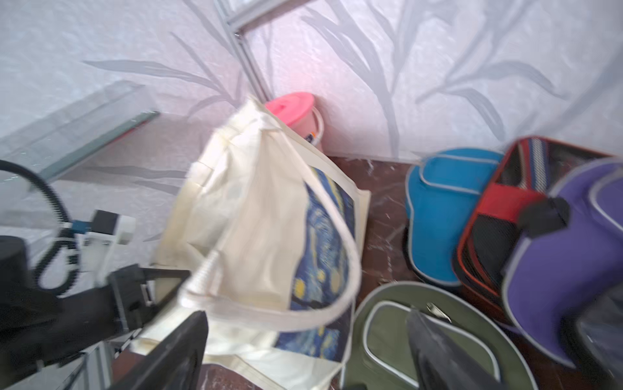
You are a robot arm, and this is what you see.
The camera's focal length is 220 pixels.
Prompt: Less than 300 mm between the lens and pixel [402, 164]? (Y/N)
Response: N.

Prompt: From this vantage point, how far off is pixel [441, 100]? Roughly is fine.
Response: Pixel [441, 100] sits about 433 mm away.

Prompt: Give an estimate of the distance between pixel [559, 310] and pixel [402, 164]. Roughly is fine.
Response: approx 355 mm

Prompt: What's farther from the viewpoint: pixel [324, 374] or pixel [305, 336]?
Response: That would be pixel [324, 374].

